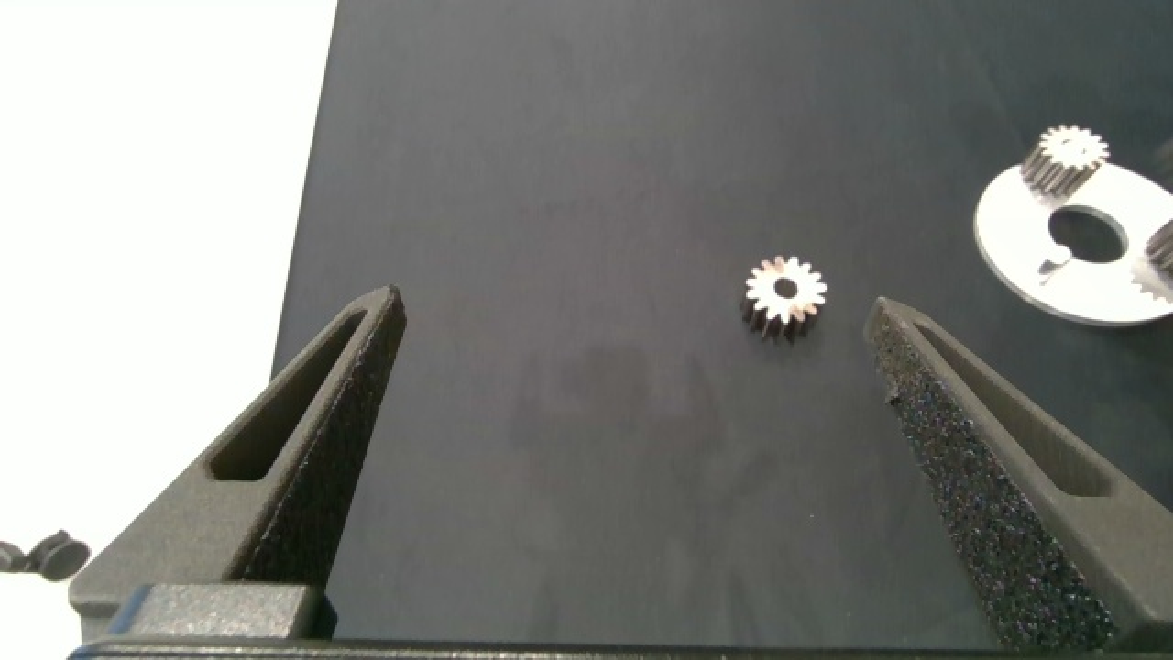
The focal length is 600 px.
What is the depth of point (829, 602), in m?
0.327
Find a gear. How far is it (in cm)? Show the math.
Pixel: (783, 294)
Opposite edges: (745, 295), (824, 301)
Size in pixels = sqrt((824 - 745)^2 + (301 - 295)^2) = 79 px
Real size: about 4.9 cm
Distance from the camera = focal length * real size / size in pixels = 600 * 4.9 / 79 = 37.2 cm
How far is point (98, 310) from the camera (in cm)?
47.4
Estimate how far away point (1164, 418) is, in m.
0.356
